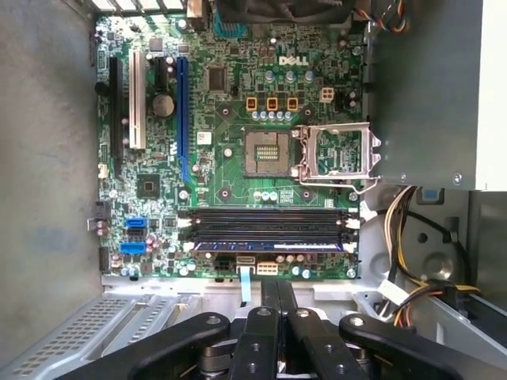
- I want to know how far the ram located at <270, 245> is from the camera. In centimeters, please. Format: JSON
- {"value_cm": 27.8}
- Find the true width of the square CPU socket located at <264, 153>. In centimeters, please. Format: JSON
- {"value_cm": 4.1}
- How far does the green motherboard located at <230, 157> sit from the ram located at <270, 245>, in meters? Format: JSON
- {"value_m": 0.088}
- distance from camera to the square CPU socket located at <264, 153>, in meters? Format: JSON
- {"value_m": 0.289}
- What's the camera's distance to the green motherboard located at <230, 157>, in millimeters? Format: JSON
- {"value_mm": 291}
